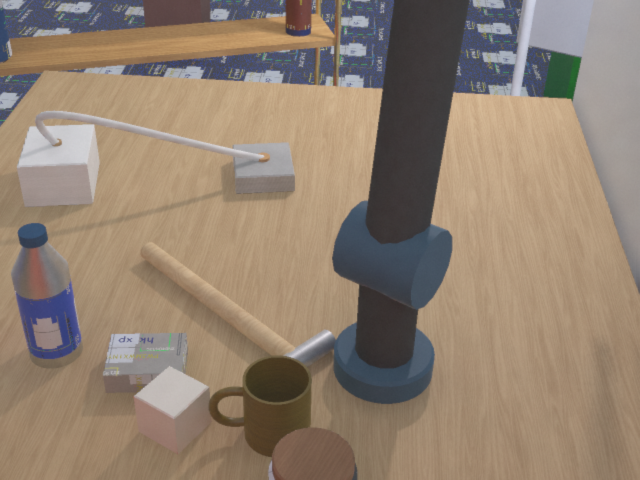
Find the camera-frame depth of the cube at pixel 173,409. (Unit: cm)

Roughly 90.5 centimeters.

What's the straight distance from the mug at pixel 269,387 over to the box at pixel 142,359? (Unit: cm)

Roughly 15.5 centimeters.

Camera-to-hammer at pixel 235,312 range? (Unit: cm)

Roughly 108.1 centimeters.

